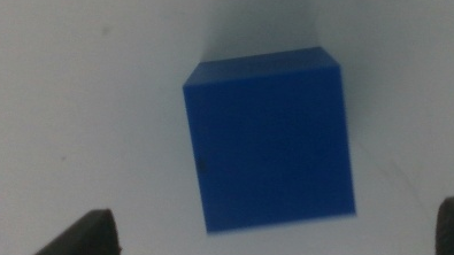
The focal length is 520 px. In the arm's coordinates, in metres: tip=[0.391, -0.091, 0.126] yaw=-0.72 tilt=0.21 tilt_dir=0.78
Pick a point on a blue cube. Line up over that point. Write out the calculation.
Blue cube: pixel (268, 140)
Going straight down, the gripper lands at: (279, 177)
Gap right in the image ≈ -0.003 m
Gap up in the image ≈ 0.012 m
Image right, in the arm's axes = (cos(yaw), sin(yaw)) = (cos(-0.72), sin(-0.72)) = (0.752, -0.659)
Image up, in the arm's axes = (-sin(yaw), cos(yaw)) = (0.659, 0.752)
Move = gap right × image right + gap up × image up = -0.003 × (0.752, -0.659) + 0.012 × (0.659, 0.752) = (0.006, 0.011) m
Target = tip + move = (0.391, -0.091) + (0.006, 0.011) = (0.397, -0.080) m
Length of the move = √(0.006² + 0.011²) = 0.013 m
Lined up already (within 0.02 m)? 0.013 < 0.02, so yes
